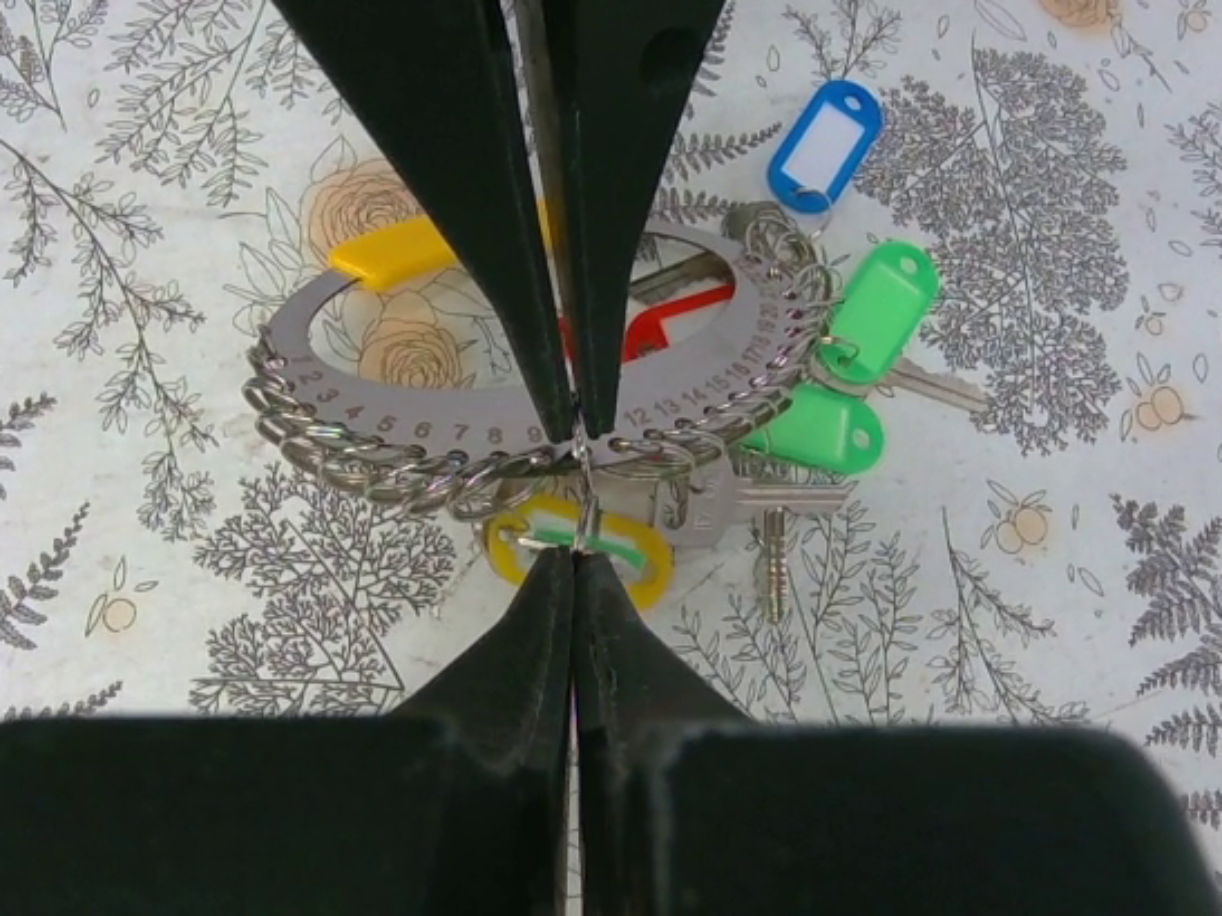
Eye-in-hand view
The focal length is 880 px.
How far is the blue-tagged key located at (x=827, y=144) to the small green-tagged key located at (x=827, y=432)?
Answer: about 8.7 centimeters
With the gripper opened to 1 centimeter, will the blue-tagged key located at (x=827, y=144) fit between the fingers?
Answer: no
